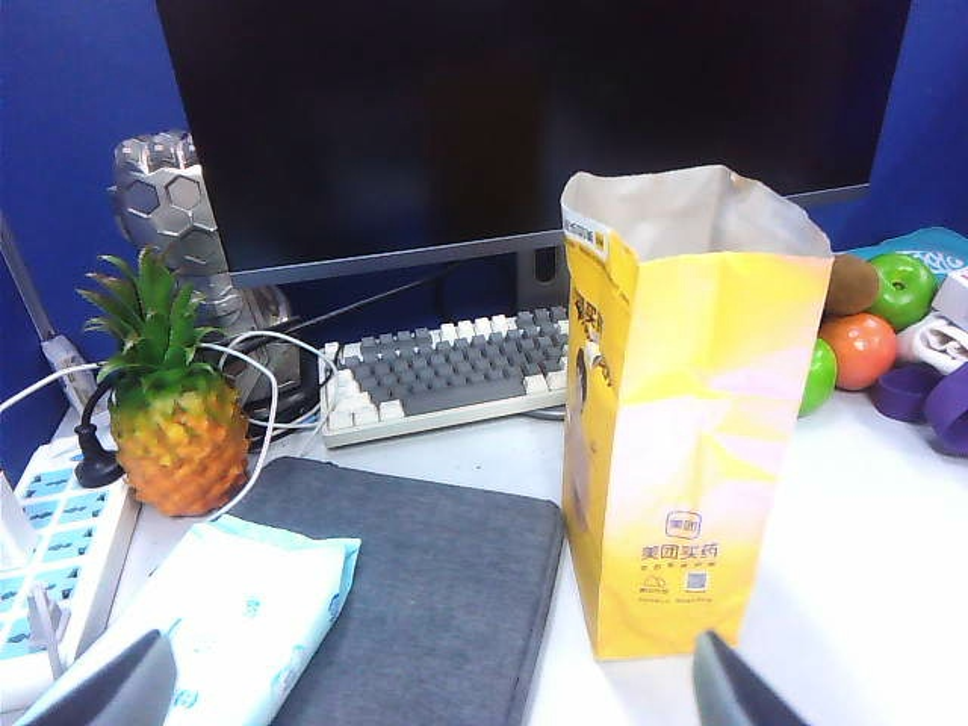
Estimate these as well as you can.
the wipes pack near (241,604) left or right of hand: left
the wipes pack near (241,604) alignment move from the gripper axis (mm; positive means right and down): [-153, 261]
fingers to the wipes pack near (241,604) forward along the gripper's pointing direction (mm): 239
